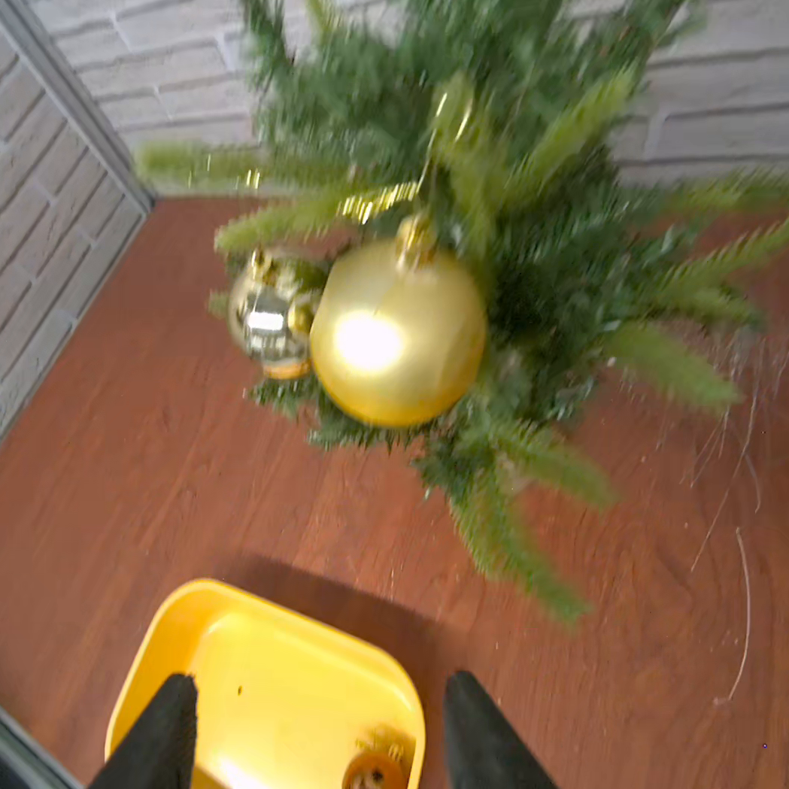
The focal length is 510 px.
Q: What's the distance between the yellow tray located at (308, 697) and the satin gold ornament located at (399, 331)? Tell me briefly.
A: About 36.5 cm.
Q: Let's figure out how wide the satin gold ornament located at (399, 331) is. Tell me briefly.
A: 6.0 cm or so.
